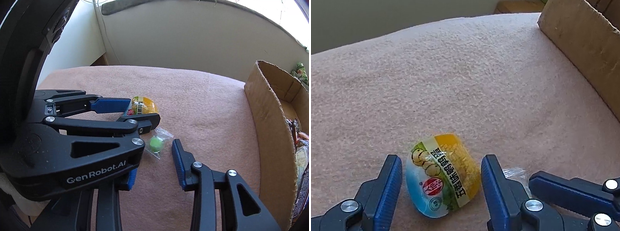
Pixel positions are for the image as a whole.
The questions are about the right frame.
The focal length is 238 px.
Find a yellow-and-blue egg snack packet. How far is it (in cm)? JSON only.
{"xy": [443, 179], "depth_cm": 10.7}
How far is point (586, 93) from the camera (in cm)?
17.9
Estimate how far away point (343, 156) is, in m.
0.123
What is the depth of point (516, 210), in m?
0.076
